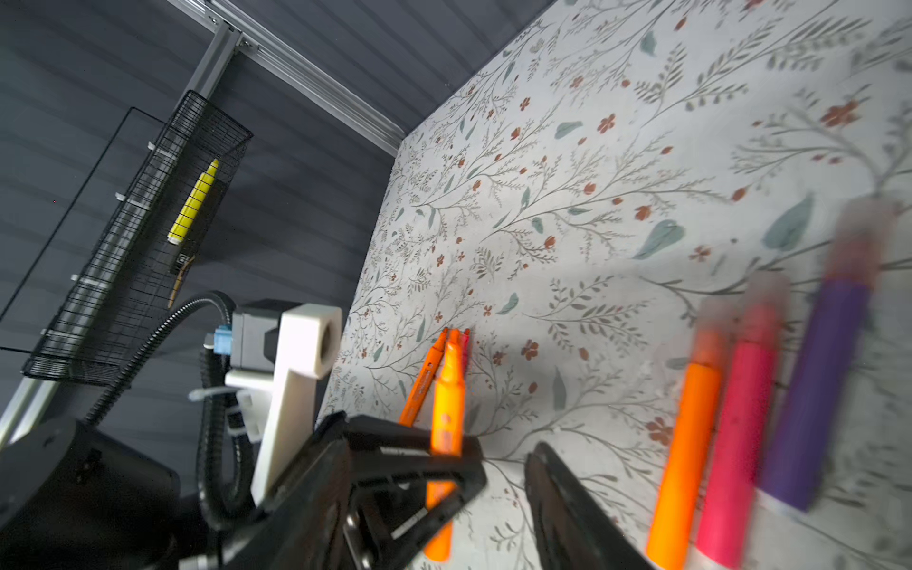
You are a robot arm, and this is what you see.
Down or up in the picture: which way must the pen cap at column 764, row 301 go to end up at the orange pen at column 669, row 535? Answer: down
To get the purple pen at column 790, row 473 onto the pink pen at column 752, row 373, is the required image direction down or up? Answer: up
